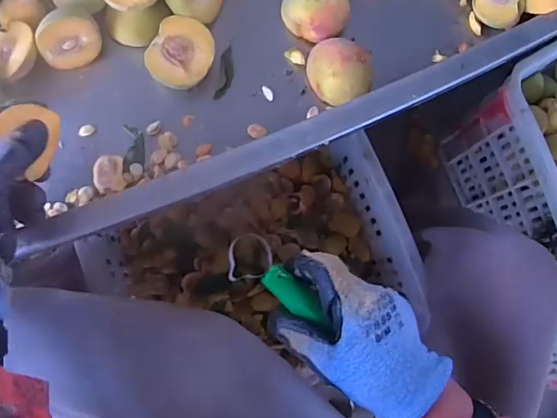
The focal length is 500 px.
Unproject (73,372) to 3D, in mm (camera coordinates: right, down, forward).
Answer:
(-168, 149, 391)

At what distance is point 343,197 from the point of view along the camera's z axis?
671 millimetres

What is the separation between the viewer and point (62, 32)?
38.6 centimetres

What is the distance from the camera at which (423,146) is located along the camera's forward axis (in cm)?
87.7

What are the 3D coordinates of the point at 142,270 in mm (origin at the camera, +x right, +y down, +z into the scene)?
(-185, 88, 667)

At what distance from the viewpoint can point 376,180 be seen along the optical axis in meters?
0.566

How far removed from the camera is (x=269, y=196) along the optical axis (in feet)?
2.099

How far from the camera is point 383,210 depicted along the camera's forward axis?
0.580 m

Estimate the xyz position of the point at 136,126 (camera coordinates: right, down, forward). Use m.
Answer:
(-0.124, -0.072, 0.415)

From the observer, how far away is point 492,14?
455 millimetres

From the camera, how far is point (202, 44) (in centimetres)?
40.5

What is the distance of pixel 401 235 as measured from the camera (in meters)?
0.565

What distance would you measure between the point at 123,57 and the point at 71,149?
0.098m
